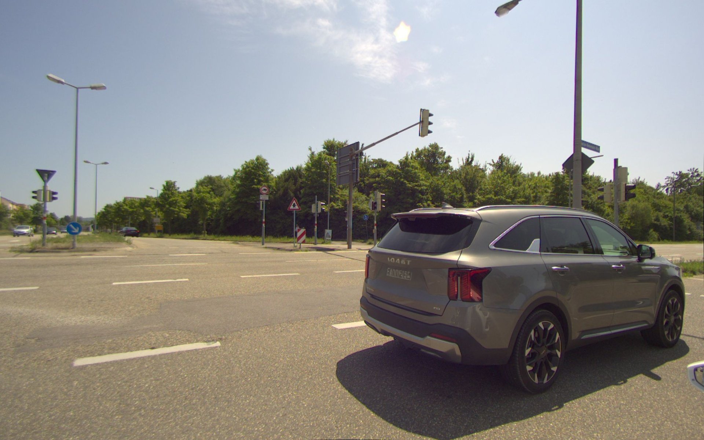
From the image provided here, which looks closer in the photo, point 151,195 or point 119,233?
point 119,233

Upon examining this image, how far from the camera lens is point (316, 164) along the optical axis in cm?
4215

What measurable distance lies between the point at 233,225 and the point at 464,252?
5250 cm

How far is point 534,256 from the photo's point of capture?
3435mm

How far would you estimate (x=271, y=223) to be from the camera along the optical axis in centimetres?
4554

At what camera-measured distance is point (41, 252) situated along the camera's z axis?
1435cm

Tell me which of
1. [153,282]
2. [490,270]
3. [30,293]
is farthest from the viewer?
[153,282]

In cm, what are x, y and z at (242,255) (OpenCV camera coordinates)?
(-461, 130, 1490)

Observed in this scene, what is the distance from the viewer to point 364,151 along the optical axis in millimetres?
48344

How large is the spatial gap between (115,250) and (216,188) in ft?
157

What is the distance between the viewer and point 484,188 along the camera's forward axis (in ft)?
133

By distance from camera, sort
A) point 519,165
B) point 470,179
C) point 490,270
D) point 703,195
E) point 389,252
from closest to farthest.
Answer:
point 389,252
point 490,270
point 470,179
point 519,165
point 703,195

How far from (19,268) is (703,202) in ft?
325

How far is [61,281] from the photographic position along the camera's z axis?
8.20 m

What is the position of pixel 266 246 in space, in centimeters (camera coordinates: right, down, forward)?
(-501, 129, 2049)

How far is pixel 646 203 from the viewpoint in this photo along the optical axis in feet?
177

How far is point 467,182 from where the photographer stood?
43593mm

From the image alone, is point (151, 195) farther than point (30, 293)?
Yes

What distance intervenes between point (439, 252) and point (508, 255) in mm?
759

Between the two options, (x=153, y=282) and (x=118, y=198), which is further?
(x=118, y=198)

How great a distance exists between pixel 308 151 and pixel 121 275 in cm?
3953

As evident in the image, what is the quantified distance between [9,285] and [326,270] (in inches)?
326

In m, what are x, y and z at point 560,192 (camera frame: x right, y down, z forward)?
(26.21, -3.71, 45.97)
